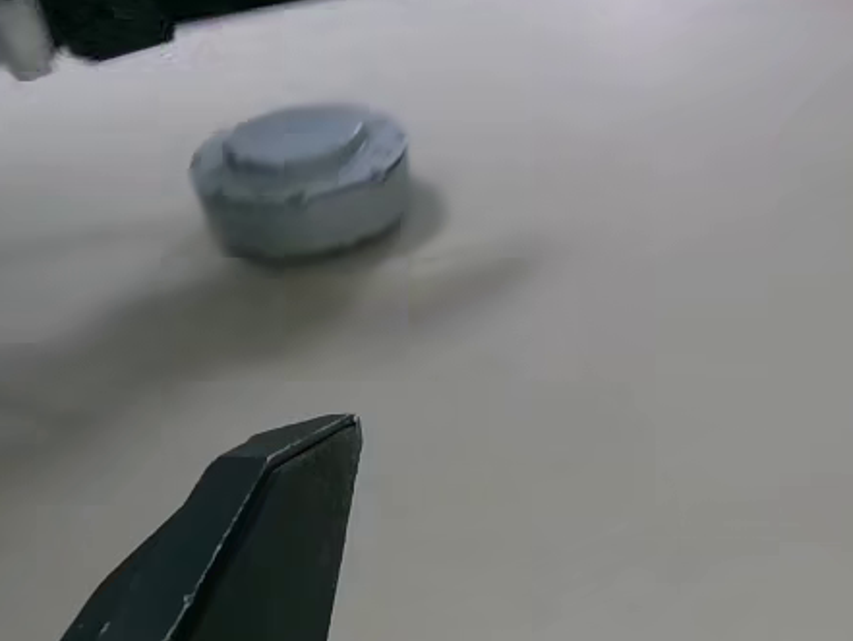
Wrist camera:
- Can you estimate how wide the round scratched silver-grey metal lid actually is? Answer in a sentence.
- The breadth of the round scratched silver-grey metal lid is about 0.083 m.
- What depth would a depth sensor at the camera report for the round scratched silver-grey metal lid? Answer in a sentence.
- The estimated depth of the round scratched silver-grey metal lid from the camera is 0.291 m.
